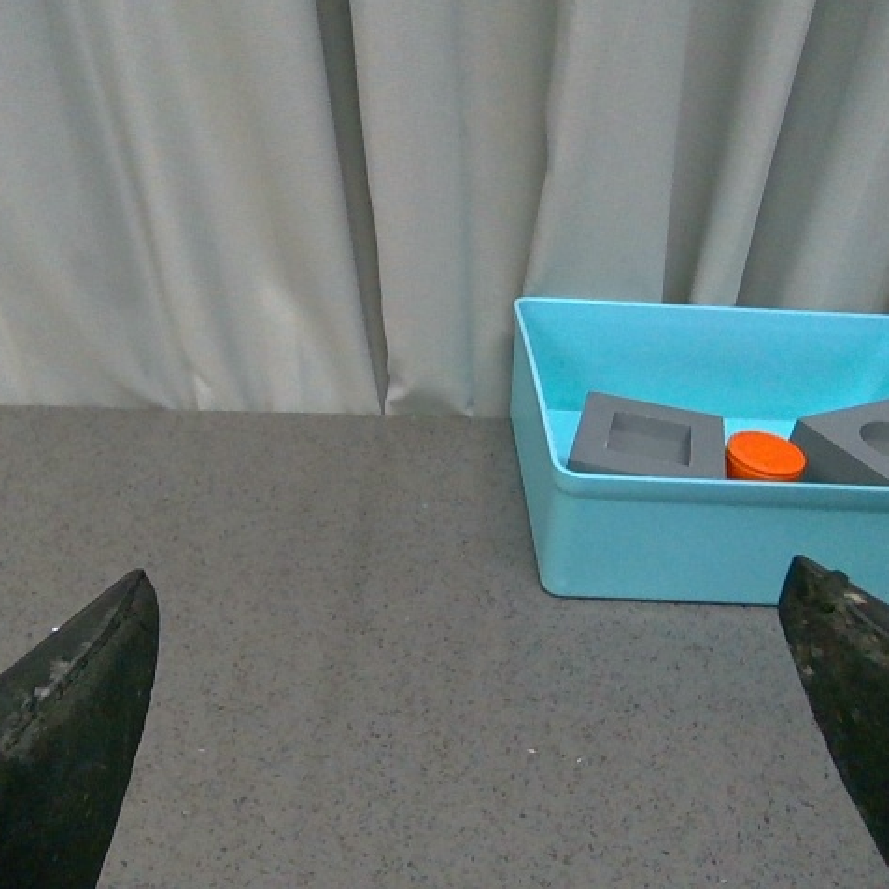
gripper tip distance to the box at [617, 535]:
34.9 cm.
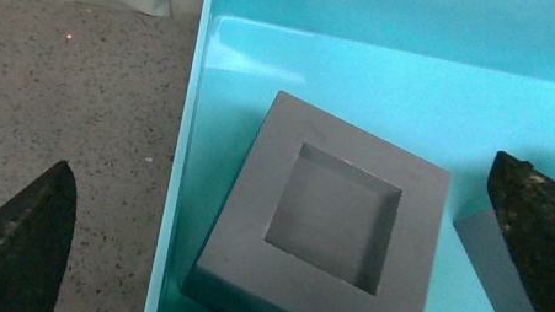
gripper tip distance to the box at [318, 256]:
11.4 cm.
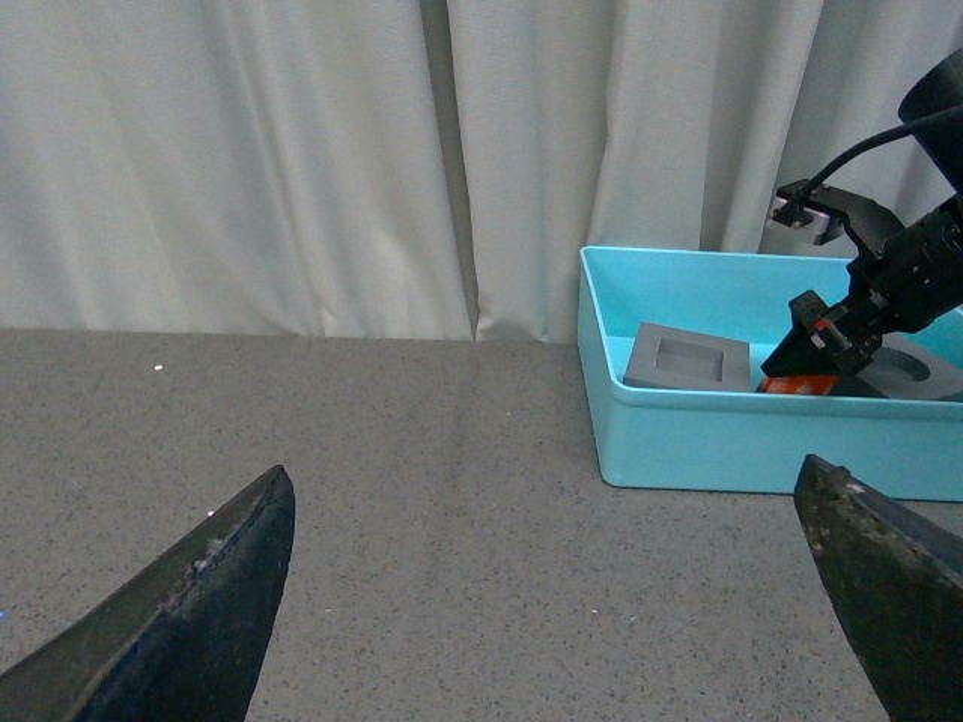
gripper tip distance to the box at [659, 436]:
34.8 cm.
